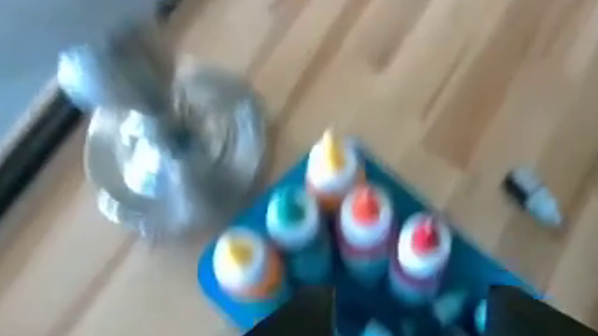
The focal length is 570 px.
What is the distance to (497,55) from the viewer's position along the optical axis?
44.5 cm

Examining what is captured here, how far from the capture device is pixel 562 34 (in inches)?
17.54

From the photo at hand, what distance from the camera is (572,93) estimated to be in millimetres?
421

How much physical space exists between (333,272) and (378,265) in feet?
0.143

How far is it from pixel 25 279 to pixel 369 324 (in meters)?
0.245

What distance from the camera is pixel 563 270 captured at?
365 millimetres

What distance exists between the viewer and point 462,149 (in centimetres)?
41.3

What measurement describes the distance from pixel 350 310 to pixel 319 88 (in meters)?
0.180

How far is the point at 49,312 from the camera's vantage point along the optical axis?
0.404 m

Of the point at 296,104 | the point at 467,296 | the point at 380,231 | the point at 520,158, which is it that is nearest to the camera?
the point at 380,231

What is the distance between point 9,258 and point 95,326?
8.5 centimetres

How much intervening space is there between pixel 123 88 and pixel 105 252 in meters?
0.154

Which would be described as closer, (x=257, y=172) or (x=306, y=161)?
(x=306, y=161)

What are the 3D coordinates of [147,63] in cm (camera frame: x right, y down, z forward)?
(-7.7, -5.3, 31.0)

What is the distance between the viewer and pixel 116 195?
15.56 inches

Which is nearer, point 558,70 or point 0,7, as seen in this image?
point 0,7

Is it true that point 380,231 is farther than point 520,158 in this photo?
No

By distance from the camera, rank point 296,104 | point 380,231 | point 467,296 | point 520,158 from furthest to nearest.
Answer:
point 296,104
point 520,158
point 467,296
point 380,231

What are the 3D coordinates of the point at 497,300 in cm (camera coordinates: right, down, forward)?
(3.5, 2.3, 9.4)

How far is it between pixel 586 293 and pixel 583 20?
229mm

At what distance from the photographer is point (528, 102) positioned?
16.66 inches

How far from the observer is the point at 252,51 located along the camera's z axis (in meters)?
0.474

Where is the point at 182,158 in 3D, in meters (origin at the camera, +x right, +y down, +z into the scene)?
(-0.075, -0.006, 0.390)
